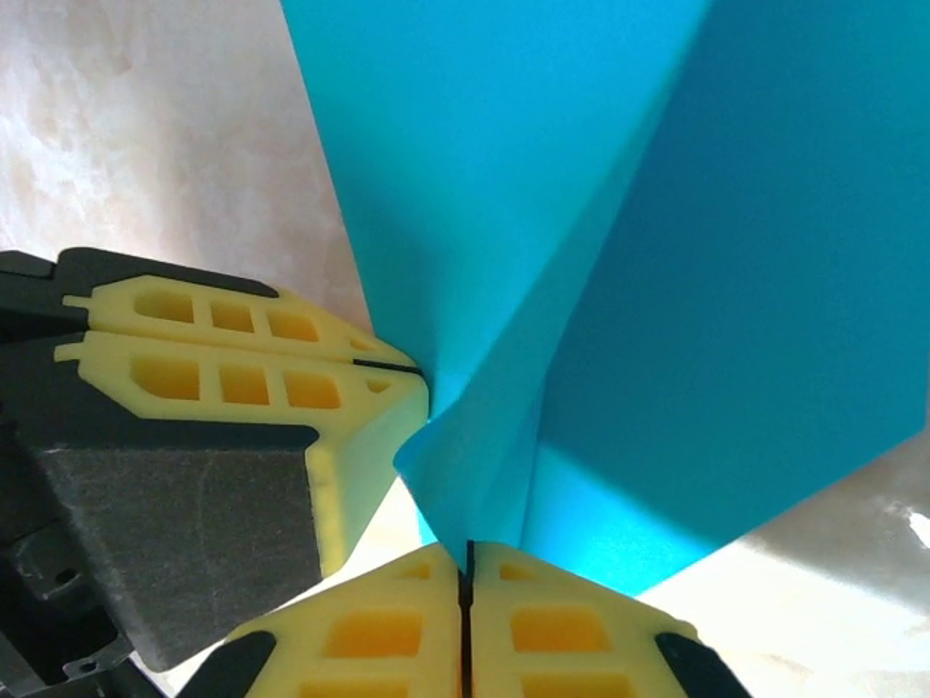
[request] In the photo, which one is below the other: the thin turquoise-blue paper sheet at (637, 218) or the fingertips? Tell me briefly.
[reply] The fingertips appear below the thin turquoise-blue paper sheet at (637, 218) in the photo.
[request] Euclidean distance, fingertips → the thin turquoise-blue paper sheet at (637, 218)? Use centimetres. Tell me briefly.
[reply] The thin turquoise-blue paper sheet at (637, 218) lies roughly 6.2 cm from the fingertips.
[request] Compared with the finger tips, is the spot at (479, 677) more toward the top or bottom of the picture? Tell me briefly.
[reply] The spot at (479, 677) is nearer the bottom of the picture than the finger tips.
